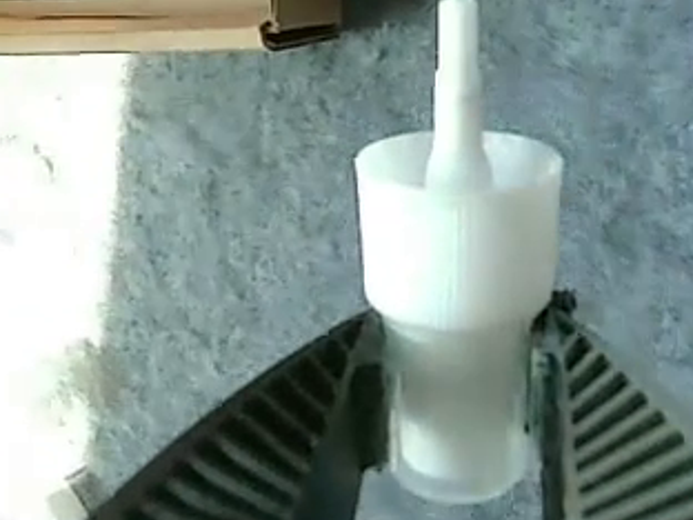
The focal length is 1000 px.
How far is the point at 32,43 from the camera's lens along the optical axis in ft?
0.834

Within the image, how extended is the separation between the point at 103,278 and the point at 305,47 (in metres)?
0.104

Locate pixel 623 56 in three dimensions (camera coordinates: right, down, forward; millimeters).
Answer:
(67, -49, 236)

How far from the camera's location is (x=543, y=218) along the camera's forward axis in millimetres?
124

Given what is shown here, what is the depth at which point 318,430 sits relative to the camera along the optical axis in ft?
0.368

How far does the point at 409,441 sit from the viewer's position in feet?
0.446

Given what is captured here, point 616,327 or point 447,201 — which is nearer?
point 447,201

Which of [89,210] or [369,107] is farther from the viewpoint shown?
[89,210]

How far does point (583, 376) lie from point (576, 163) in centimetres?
14.2

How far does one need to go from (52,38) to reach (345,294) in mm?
103

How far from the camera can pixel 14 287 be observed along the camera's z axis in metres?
0.339

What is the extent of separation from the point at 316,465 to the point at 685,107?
6.41 inches

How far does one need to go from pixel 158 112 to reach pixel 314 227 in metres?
0.058

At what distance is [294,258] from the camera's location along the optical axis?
0.291m

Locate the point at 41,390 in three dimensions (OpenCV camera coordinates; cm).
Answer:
(-10.1, 4.3, 34.7)

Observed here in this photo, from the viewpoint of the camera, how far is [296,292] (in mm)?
294

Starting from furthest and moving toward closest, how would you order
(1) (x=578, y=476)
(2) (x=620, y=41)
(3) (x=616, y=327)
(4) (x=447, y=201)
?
(3) (x=616, y=327) > (2) (x=620, y=41) > (4) (x=447, y=201) > (1) (x=578, y=476)

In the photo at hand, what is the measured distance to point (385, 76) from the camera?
26.3 centimetres

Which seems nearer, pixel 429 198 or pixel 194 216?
pixel 429 198

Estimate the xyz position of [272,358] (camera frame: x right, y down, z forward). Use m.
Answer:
(-0.022, 0.029, 0.304)

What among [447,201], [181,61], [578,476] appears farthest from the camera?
[181,61]

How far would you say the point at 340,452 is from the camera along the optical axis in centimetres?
11.5

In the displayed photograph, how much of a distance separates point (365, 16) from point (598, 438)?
0.179 m
